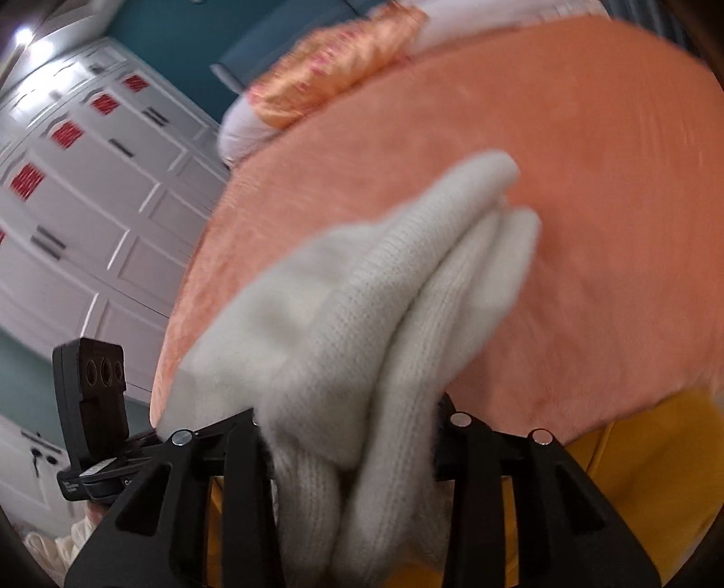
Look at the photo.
Which lies at the greater depth: the point at <354, 214> or the point at <166, 112>?
[1] the point at <354, 214>
[2] the point at <166, 112>
2

Estimate depth: the point at <156, 285>.
[1] 54.7 centimeters
[2] 115.4 centimeters
[3] 26.0 centimeters
[4] 12.3 centimeters
2

Is the point at <301, 95> in front of the point at <144, 343>, as seen from the camera?
[1] No
[2] Yes
2

